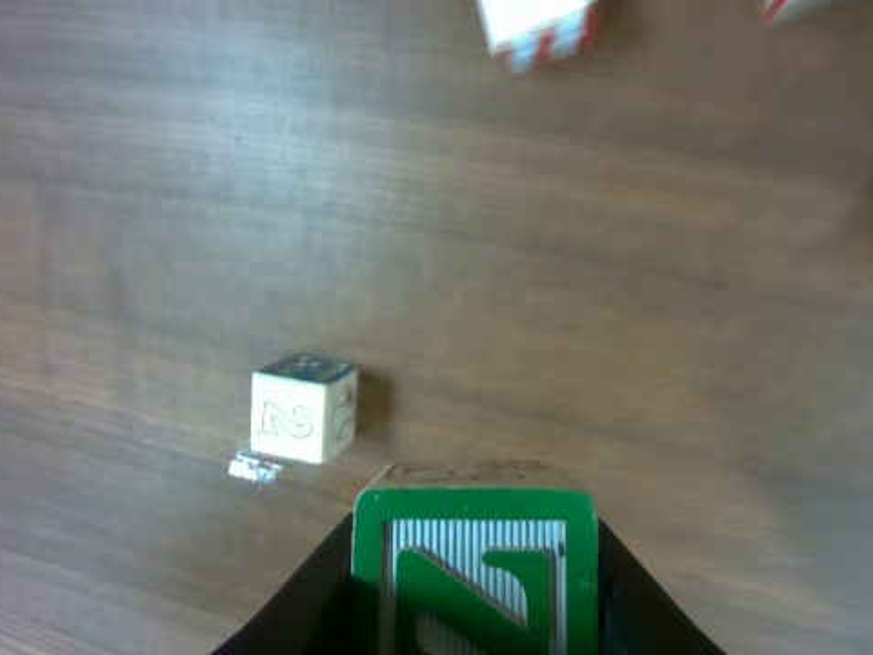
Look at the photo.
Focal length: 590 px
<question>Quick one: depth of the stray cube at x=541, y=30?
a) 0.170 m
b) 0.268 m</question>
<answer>a</answer>
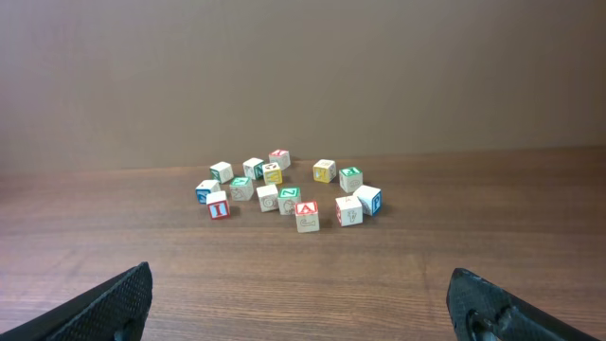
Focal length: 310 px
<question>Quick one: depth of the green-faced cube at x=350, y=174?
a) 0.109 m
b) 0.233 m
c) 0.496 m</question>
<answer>c</answer>
